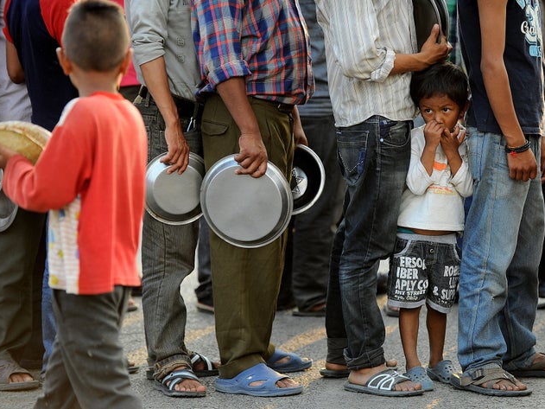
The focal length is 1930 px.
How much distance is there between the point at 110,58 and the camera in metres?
5.78

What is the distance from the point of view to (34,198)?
5.63m

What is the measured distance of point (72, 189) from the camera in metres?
5.63

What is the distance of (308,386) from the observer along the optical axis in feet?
27.8

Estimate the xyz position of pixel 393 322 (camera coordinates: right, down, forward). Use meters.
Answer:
(0.67, 0.65, 10.63)

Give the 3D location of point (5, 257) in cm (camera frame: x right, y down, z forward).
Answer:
(-120, 24, 864)

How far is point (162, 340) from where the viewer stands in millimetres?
8498

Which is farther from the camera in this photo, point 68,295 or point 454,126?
point 454,126

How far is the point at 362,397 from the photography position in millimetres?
8126

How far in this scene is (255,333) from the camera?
8328mm

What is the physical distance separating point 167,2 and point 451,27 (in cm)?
371

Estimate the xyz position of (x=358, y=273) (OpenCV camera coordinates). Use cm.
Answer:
(36, 29, 819)

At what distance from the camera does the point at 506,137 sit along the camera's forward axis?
25.6 feet

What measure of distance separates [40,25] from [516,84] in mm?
2028

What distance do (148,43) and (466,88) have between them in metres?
1.34

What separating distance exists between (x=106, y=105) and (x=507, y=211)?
2.78m

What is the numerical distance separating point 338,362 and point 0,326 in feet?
5.01

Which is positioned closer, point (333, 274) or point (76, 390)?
point (76, 390)

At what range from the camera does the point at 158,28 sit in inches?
318

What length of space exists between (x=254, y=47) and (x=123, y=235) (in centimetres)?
225

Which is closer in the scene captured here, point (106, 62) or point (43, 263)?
point (106, 62)
